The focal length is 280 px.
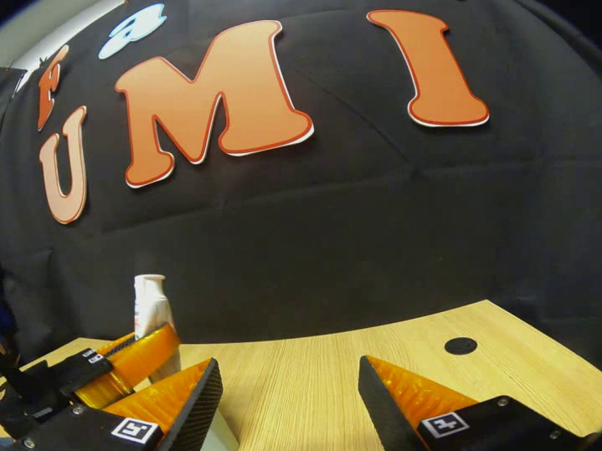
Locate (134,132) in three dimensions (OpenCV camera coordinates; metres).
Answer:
(-0.321, -0.218, 0.424)

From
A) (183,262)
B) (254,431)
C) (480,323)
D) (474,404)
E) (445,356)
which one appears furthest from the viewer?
(183,262)

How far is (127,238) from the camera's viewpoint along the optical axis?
474 millimetres

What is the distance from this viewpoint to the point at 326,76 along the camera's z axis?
38.0cm

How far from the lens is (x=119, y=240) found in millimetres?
479

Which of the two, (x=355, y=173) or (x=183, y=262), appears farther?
(x=183, y=262)

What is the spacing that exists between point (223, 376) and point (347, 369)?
204 millimetres

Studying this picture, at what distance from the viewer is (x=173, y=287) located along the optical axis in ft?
1.589

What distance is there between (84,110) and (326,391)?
2.650 feet

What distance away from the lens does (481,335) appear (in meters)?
0.323

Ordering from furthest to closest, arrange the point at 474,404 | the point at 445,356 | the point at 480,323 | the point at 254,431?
the point at 480,323 → the point at 445,356 → the point at 254,431 → the point at 474,404

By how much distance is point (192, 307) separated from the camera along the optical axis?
1.604 feet

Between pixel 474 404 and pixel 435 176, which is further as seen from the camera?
pixel 435 176

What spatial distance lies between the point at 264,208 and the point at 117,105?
1.388 feet

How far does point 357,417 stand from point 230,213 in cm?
39.3

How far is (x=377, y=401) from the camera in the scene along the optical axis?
0.312 ft

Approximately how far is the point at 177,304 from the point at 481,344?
57.1 centimetres

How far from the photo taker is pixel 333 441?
0.189m

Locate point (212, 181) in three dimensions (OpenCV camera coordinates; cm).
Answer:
(-15.0, -8.8, 43.3)

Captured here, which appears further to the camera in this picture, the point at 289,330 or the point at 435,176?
the point at 289,330

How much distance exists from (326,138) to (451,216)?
0.838 ft

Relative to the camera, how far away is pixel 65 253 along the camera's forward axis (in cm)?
51.1

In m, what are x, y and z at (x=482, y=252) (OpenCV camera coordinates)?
(0.340, 0.047, 0.413)
